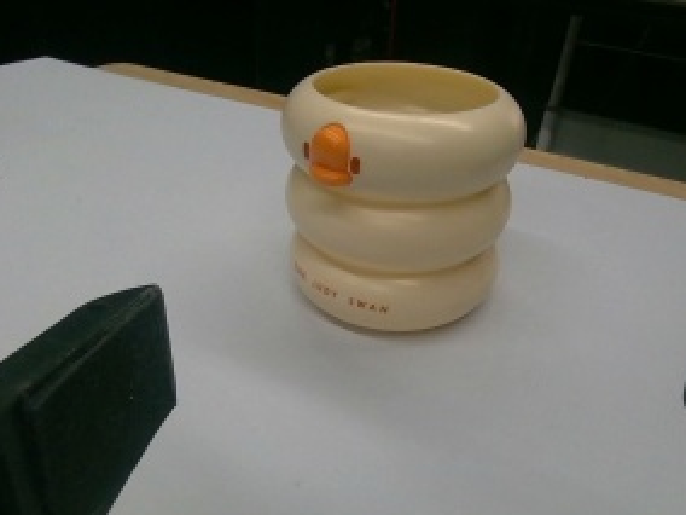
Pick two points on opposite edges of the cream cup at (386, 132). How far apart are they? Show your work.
Real span ≈ 9.6 cm
Endpoints: (281, 132), (522, 132)
Span in the image = 522 - 281 = 241 px
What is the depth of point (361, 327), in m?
0.243
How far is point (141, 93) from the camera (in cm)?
51.1
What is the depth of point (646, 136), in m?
1.511
